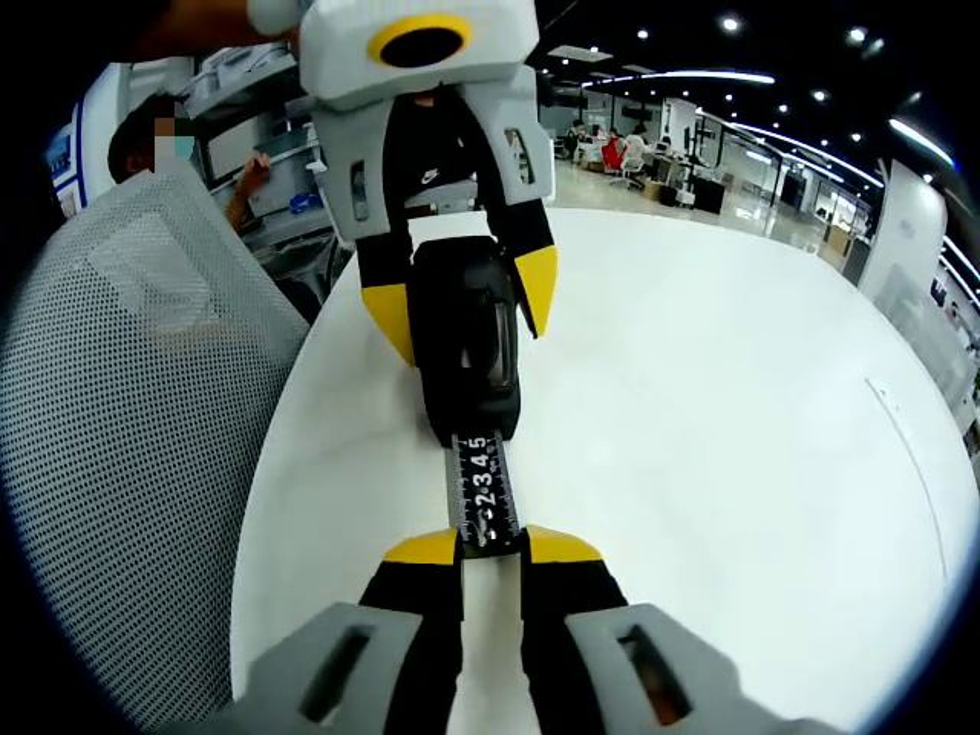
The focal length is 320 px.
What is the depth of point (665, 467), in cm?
14.8
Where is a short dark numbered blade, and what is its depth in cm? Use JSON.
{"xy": [487, 513], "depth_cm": 11.8}
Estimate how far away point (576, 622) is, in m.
0.055
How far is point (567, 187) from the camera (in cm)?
345.5
